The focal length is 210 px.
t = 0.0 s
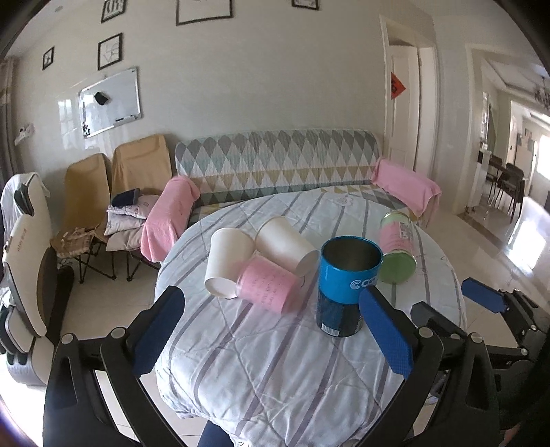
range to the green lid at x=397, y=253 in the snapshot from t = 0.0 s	10.0 in
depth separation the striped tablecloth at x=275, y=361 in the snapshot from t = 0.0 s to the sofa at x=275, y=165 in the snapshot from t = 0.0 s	46.1 in
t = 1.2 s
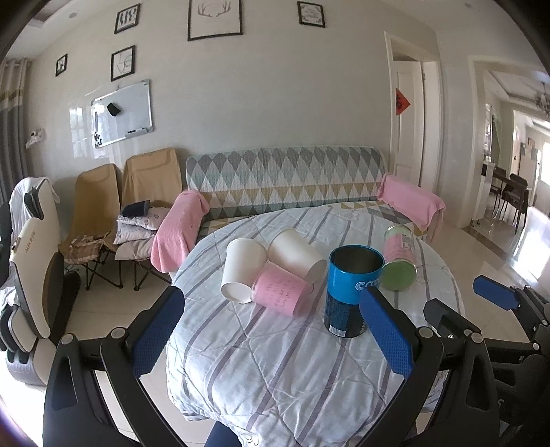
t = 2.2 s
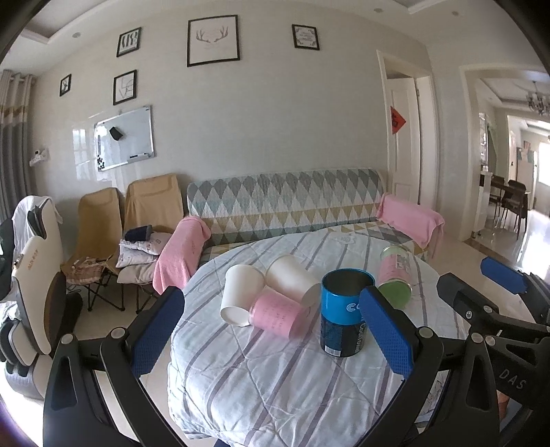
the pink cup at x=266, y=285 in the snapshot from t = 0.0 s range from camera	9.4 in
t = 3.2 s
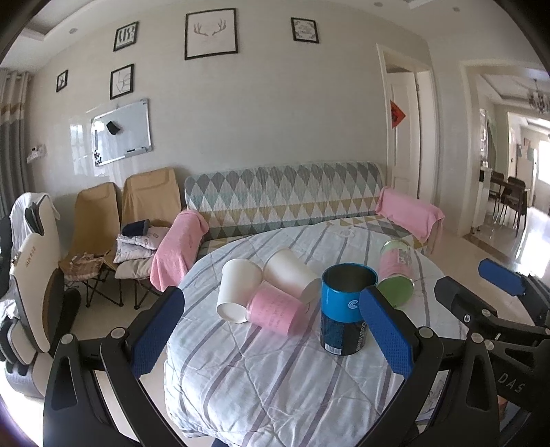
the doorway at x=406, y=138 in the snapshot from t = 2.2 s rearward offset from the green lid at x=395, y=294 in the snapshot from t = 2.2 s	73.5 in
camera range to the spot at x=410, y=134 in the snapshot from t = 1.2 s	82.1 in
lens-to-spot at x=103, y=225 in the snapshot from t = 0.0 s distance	41.9 in
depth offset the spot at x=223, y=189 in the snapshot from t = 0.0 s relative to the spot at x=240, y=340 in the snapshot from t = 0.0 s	44.2 in
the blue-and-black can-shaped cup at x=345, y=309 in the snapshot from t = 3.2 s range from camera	7.7 in
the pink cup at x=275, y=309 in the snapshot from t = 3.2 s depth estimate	10.0 in
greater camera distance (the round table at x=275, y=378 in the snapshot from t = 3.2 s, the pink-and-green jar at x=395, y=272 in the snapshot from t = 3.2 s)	the pink-and-green jar
